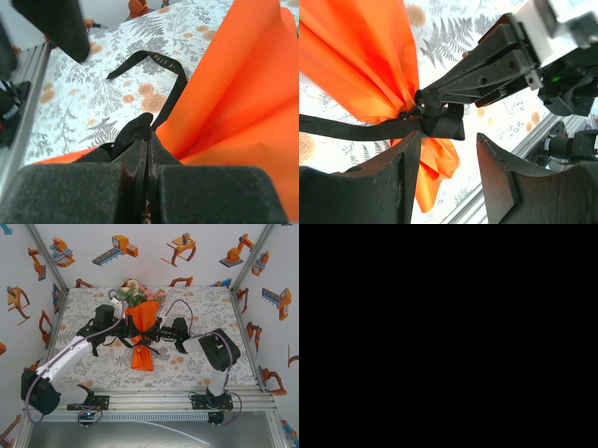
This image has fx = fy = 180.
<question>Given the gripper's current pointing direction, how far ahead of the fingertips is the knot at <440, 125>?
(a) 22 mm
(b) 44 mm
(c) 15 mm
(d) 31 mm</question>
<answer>b</answer>
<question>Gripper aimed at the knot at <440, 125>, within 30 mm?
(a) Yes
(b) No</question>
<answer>b</answer>
